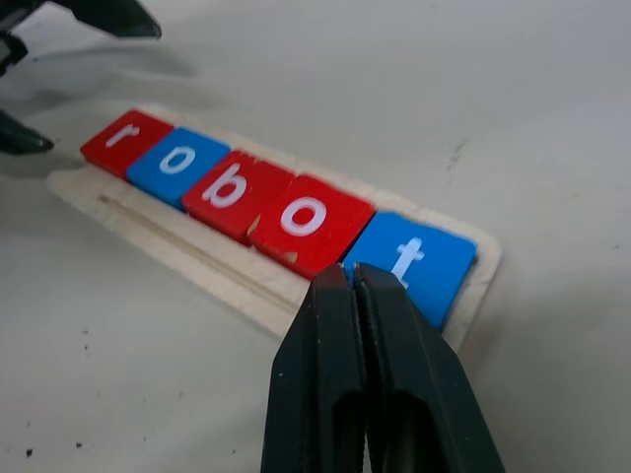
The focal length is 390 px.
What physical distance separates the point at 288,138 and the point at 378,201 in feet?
0.17

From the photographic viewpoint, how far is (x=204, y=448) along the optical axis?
0.10 metres

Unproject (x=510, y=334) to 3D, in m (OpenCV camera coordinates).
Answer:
(0.052, 0.026, 0.101)

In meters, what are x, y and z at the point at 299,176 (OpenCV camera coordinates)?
(-0.004, -0.020, 0.133)

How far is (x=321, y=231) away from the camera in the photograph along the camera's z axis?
0.12m

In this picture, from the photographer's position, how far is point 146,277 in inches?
5.21

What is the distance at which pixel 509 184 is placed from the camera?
129mm

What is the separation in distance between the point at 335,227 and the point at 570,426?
2.98 inches

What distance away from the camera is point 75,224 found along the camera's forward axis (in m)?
0.15

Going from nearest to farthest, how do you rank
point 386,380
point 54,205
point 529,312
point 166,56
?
point 386,380
point 529,312
point 54,205
point 166,56

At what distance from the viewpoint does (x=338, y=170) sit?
0.14 m

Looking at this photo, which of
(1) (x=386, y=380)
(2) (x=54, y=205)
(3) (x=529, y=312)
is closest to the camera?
(1) (x=386, y=380)

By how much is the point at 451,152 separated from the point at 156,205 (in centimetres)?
11.0

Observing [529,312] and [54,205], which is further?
[54,205]

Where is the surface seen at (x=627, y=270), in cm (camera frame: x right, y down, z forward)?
(8.7, 0.9, 10.5)

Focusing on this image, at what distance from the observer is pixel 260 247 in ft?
0.40

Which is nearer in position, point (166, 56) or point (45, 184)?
point (45, 184)

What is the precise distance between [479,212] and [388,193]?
30 mm

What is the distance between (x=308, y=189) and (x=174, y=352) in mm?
65

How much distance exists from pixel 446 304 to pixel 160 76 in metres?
0.18

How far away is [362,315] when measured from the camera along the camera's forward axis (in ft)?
0.25

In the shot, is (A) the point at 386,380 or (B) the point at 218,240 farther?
(B) the point at 218,240

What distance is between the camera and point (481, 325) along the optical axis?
0.10 metres
